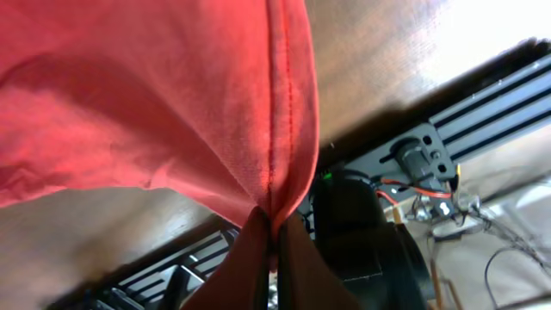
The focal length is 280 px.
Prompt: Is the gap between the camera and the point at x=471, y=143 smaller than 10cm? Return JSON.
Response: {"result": false}

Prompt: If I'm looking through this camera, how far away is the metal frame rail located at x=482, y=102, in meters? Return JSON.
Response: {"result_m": 0.239}

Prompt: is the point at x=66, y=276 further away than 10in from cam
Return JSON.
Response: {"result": true}

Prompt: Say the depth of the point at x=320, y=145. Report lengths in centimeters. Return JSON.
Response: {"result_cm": 28.6}

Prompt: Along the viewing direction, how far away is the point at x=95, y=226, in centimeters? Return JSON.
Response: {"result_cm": 37.2}

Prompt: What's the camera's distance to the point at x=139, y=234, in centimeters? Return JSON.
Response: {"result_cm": 37.5}

